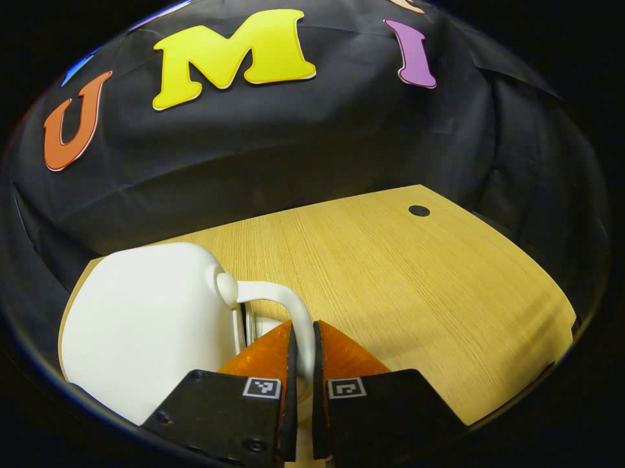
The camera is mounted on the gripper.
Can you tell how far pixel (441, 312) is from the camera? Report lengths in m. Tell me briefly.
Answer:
About 0.248 m from the camera.
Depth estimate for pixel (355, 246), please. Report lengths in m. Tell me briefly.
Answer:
Around 0.387 m.
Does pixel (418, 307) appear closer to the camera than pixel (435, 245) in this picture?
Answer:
yes
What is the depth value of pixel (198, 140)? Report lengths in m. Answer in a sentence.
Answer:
It's 0.330 m away.
